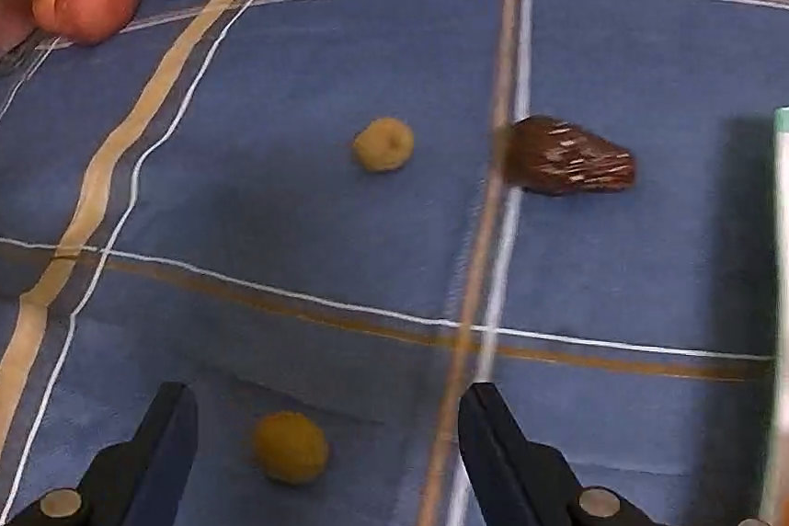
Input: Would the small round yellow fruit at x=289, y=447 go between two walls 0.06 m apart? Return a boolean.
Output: True
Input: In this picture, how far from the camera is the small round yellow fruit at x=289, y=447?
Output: 18.1 cm.
